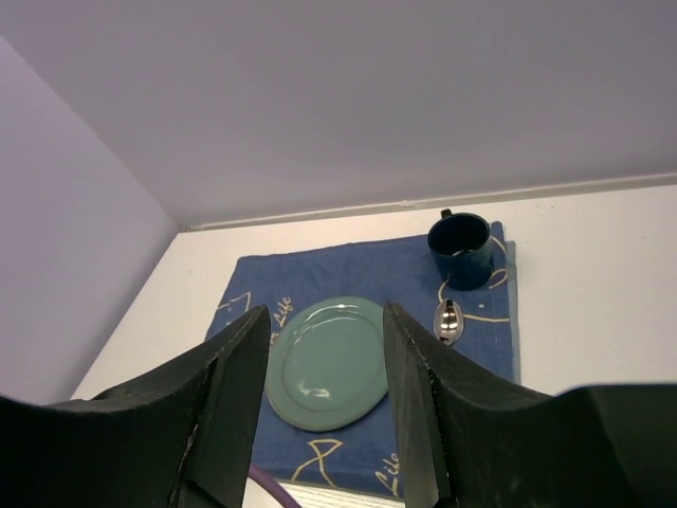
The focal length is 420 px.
In camera coordinates, pixel 595,308 has a depth of 0.539 m.
Pixel 174,55 appears at a camera distance of 0.717 m.
The z-distance from the camera to pixel 571,305 is 0.554 m.
As for pixel 170,401 and pixel 517,248, the farther away is pixel 517,248.
Behind pixel 561,260, at a greater camera distance, sits pixel 115,313, by 0.332 m.
Between pixel 517,248 and pixel 595,308, the distance is 0.147 m.
distance from pixel 174,55 to pixel 170,401 is roughly 0.792 m
